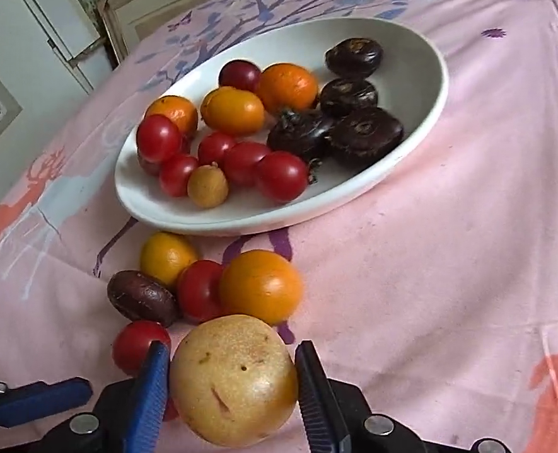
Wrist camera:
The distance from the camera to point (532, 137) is 21 cm.
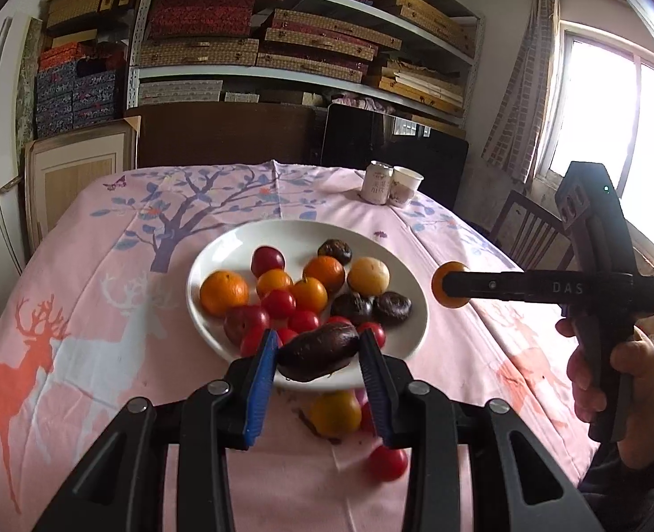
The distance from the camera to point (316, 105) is 126 cm.
